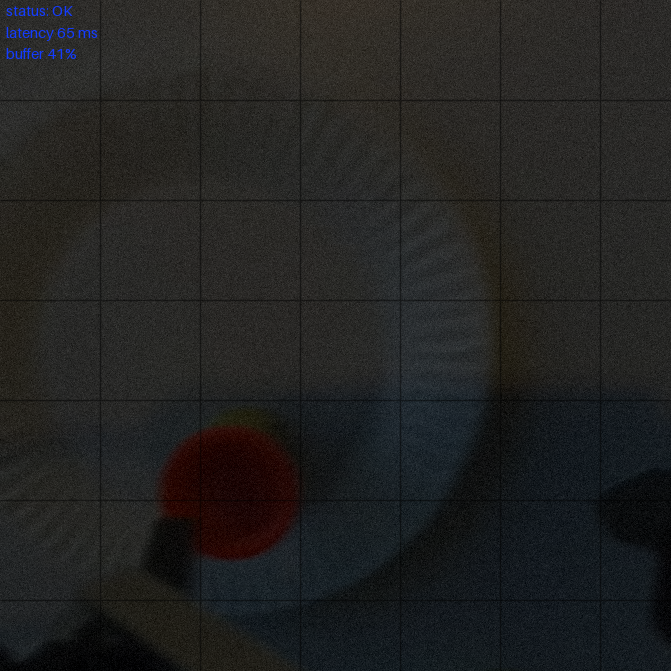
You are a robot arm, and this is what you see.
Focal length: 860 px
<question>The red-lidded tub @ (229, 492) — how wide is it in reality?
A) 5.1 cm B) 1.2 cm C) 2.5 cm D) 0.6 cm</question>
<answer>A</answer>
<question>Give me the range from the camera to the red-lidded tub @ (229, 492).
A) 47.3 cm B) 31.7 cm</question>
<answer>B</answer>
